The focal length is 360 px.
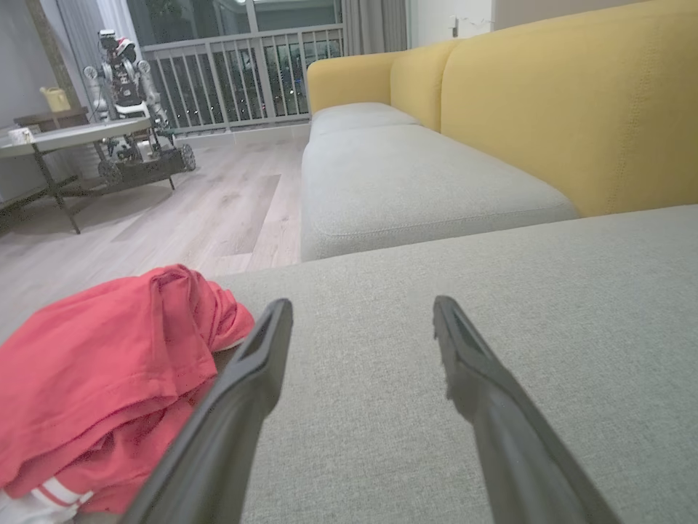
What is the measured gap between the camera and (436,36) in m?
2.53

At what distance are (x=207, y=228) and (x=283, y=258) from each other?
0.58 meters

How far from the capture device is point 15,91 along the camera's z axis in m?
2.56

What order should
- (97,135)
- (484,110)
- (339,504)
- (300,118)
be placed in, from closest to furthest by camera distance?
1. (339,504)
2. (484,110)
3. (97,135)
4. (300,118)

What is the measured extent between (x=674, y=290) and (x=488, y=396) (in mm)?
400

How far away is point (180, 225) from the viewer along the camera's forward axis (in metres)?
1.80

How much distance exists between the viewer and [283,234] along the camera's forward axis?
157.3 centimetres

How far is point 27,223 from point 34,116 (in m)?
0.75

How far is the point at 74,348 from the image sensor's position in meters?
0.23

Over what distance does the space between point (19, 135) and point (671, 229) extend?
2413mm

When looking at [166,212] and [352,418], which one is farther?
[166,212]

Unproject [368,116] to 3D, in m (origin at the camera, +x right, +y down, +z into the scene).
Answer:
(0.113, -0.811, 2.003)

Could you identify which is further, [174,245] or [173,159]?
[173,159]

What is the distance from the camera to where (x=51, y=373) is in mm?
220

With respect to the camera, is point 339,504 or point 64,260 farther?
point 64,260

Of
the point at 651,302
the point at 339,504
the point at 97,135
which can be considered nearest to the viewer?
the point at 339,504

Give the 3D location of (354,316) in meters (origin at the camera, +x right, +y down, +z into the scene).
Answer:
(0.006, 0.056, 0.359)

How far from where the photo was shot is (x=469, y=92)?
128.6 cm

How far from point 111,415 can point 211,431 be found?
197mm

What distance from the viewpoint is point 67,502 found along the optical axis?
20.2 centimetres

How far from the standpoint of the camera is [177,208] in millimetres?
2076

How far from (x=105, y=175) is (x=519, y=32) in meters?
2.82

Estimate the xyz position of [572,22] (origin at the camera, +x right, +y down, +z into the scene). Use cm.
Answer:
(51.1, -54.8, 79.2)
